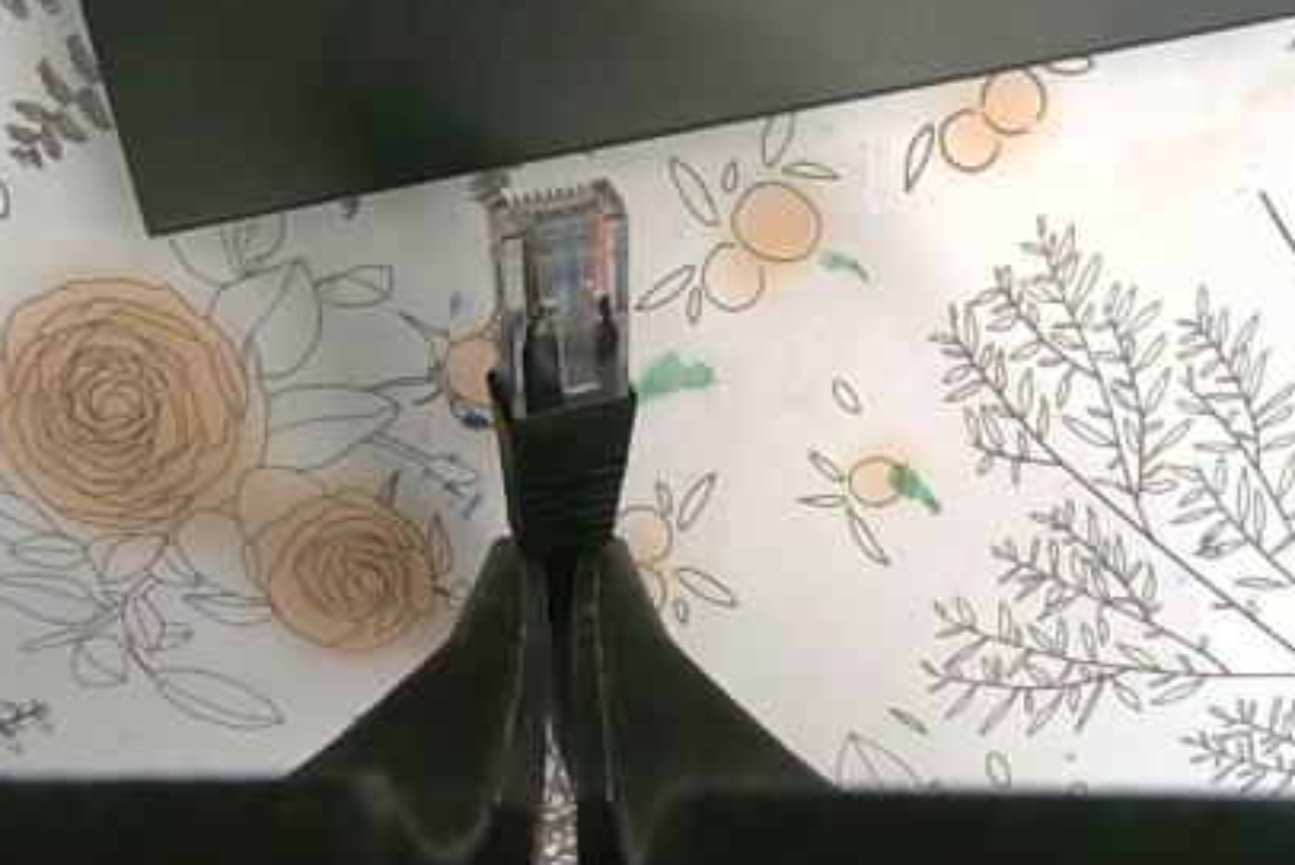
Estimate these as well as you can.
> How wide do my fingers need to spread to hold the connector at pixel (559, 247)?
Approximately 1.3 cm
